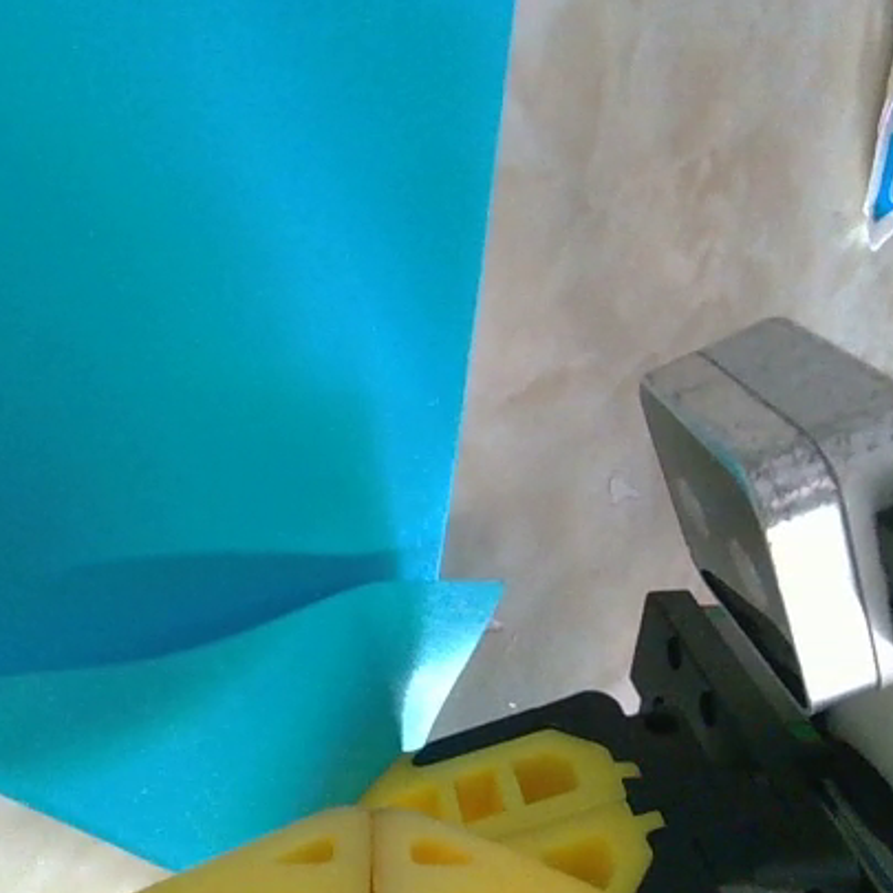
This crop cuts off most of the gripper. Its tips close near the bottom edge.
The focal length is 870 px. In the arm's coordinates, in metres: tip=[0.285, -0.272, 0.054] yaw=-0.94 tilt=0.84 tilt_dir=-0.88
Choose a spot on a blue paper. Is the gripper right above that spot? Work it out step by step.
Blue paper: pixel (106, 276)
Spot straight below the gripper: (164, 714)
Offset right in the image ~ -0.001 m
Offset up in the image ~ 0.058 m
Image right, in the arm's axes = (cos(yaw), sin(yaw)) = (cos(-0.94), sin(-0.94)) = (0.590, -0.808)
Image up, in the arm's axes = (-sin(yaw), cos(yaw)) = (0.808, 0.590)
Move = offset right * image right + offset up * image up = -0.001 * (0.590, -0.808) + 0.058 * (0.808, 0.590) = (0.046, 0.035) m
Target = tip + move = (0.285, -0.272) + (0.046, 0.035) = (0.331, -0.237) m
Distance to move = sqrt(0.046**2 + 0.035**2) = 0.058 m
Lined up (within 0.02 m)? 0.058 >= 0.02, so no
